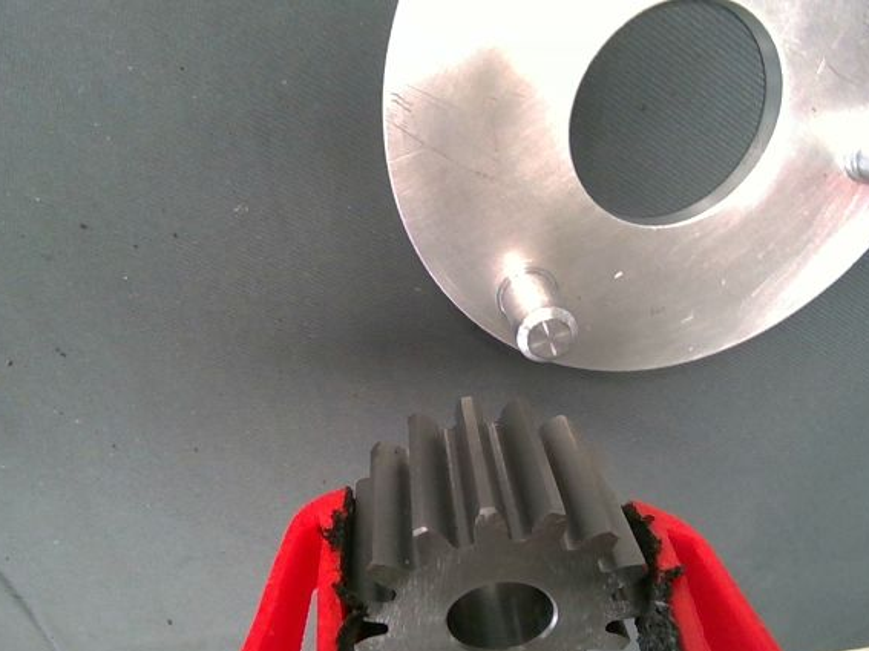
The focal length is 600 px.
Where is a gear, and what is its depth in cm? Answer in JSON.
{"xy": [498, 567], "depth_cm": 7.8}
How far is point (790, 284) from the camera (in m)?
0.162
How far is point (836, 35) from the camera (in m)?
0.132
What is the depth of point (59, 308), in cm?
15.8
